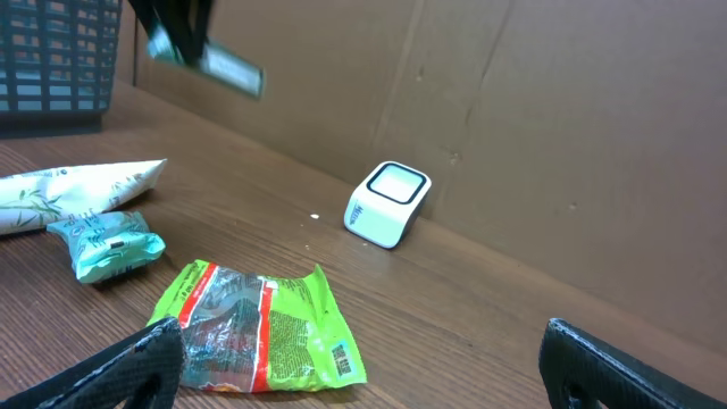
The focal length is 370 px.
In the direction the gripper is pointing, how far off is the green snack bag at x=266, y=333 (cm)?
14.9 cm
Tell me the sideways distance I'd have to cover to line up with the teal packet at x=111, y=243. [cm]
Left: 21.2 cm
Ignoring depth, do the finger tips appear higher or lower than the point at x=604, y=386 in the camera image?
Higher
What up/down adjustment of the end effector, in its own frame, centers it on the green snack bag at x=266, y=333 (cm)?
Down: 14.3 cm
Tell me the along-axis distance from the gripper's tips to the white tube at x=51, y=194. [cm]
27.0 cm
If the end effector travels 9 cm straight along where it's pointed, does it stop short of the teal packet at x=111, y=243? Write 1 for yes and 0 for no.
1
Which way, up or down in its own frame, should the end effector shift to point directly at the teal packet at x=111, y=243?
Down
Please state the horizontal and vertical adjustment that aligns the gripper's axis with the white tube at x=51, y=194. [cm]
Left: 31.9 cm and down: 7.7 cm
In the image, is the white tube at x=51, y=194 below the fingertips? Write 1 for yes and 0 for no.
0
